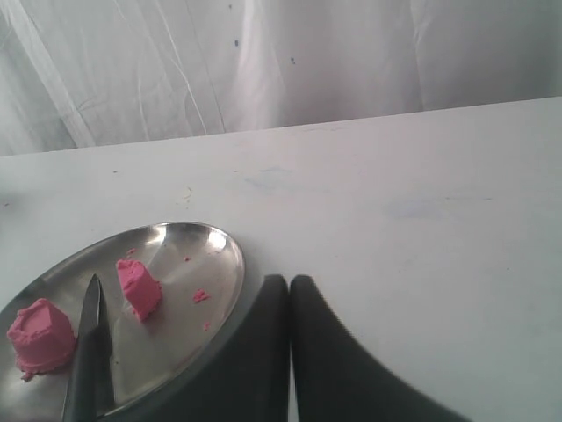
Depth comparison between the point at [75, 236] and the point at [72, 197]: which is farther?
the point at [72, 197]
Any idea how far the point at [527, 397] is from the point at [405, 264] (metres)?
roughly 0.157m
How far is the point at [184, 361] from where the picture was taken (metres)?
roughly 0.363m
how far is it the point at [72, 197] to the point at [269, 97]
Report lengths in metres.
roughly 0.407m
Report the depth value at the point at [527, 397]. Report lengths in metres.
roughly 0.286m
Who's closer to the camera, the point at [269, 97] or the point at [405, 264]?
the point at [405, 264]
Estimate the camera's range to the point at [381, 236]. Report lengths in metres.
roughly 0.470m
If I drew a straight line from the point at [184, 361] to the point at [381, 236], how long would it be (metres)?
roughly 0.237m
